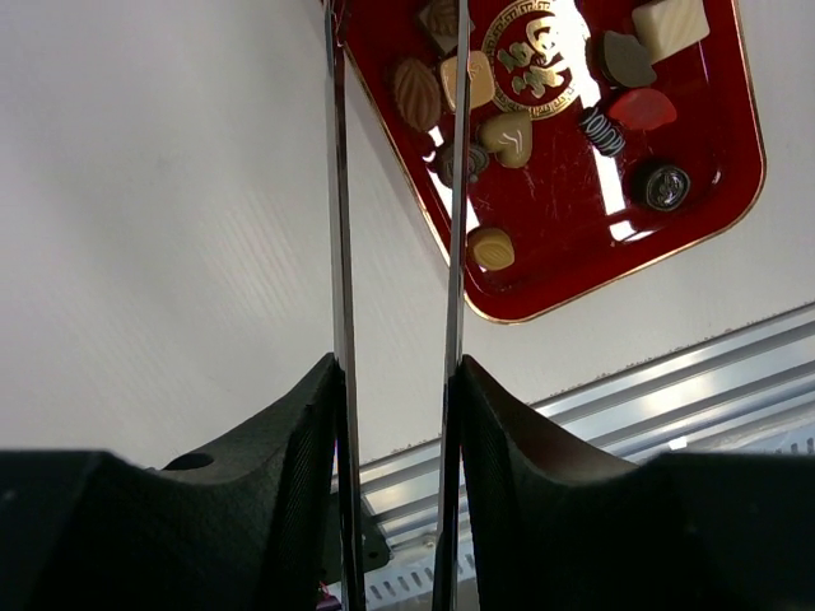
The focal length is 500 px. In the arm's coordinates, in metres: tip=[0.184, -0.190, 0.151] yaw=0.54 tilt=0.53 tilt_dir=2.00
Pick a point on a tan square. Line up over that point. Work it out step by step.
Tan square: pixel (481, 83)
Going straight down, the gripper lands at: (384, 255)
Offset right in the picture ≈ 0.047 m
Offset up in the picture ≈ 0.088 m
Picture right, in the arm's axes = (cos(yaw), sin(yaw)) = (cos(0.54), sin(0.54)) = (0.858, 0.514)
Picture up, in the arm's axes = (-sin(yaw), cos(yaw)) = (-0.514, 0.858)
Move = offset right × picture right + offset up × picture up = 0.047 × (0.858, 0.514) + 0.088 × (-0.514, 0.858) = (-0.005, 0.100) m
Goal = tip + move = (0.184, -0.190) + (-0.005, 0.100) = (0.179, -0.090) m
Length of the move = √((-0.005)² + 0.100²) = 0.100 m
Lined up before moving (within 0.02 m)? 0.100 ≥ 0.02, so no
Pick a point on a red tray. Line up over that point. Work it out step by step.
Red tray: pixel (581, 236)
Going straight down, the gripper lands at: (384, 255)
Offset right in the picture ≈ 0.110 m
Offset up in the picture ≈ 0.011 m
Picture right, in the arm's axes = (cos(yaw), sin(yaw)) = (cos(0.54), sin(0.54)) = (0.858, 0.514)
Picture up, in the arm's axes = (-sin(yaw), cos(yaw)) = (-0.514, 0.858)
Move = offset right × picture right + offset up × picture up = 0.110 × (0.858, 0.514) + 0.011 × (-0.514, 0.858) = (0.089, 0.066) m
Goal = tip + move = (0.184, -0.190) + (0.089, 0.066) = (0.273, -0.124) m
Length of the move = √(0.089² + 0.066²) = 0.111 m
Lined up before moving (within 0.02 m)? 0.111 ≥ 0.02, so no
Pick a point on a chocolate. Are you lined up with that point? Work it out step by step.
Chocolate: pixel (417, 94)
Going straight down, the gripper lands at: (384, 255)
Offset right in the picture ≈ 0.016 m
Offset up in the picture ≈ 0.083 m
Picture right, in the arm's axes = (cos(yaw), sin(yaw)) = (cos(0.54), sin(0.54)) = (0.858, 0.514)
Picture up, in the arm's axes = (-sin(yaw), cos(yaw)) = (-0.514, 0.858)
Move = offset right × picture right + offset up × picture up = 0.016 × (0.858, 0.514) + 0.083 × (-0.514, 0.858) = (-0.029, 0.079) m
Goal = tip + move = (0.184, -0.190) + (-0.029, 0.079) = (0.155, -0.111) m
Length of the move = √((-0.029)² + 0.079²) = 0.084 m
Lined up (within 0.02 m)? 0.084 ≥ 0.02, so no
